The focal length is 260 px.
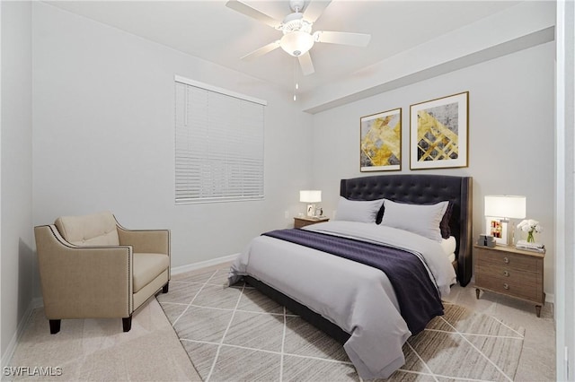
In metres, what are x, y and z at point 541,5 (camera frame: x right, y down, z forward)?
(2.30, -1.68, 2.31)

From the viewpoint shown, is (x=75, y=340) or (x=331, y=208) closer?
(x=75, y=340)

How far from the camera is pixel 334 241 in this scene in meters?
2.48

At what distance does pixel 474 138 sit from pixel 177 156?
3.61 m

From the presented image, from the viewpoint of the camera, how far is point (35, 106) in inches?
92.7

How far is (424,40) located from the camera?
302cm

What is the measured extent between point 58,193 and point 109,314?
1355 millimetres

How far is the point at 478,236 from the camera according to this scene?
299 cm

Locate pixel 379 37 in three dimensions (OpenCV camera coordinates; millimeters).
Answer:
(1061, -1775, 2943)

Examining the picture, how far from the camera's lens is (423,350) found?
178 centimetres

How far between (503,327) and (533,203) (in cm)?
135

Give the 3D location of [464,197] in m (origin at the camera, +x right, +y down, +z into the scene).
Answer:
(2.02, 0.08, 2.90)

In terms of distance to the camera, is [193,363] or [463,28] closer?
[193,363]

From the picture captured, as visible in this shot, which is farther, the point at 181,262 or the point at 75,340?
the point at 181,262

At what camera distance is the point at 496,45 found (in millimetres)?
2562

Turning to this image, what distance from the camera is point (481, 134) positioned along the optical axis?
2934mm

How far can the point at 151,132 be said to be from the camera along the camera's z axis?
3.06m

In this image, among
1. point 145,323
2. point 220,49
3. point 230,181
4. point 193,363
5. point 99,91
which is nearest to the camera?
point 193,363

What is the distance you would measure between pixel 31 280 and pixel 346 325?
2.81 m

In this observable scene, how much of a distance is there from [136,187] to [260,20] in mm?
2224

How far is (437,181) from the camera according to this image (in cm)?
317

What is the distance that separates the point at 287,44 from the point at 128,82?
1880 mm

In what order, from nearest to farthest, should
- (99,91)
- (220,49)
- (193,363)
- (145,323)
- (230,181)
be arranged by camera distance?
(193,363)
(145,323)
(99,91)
(220,49)
(230,181)
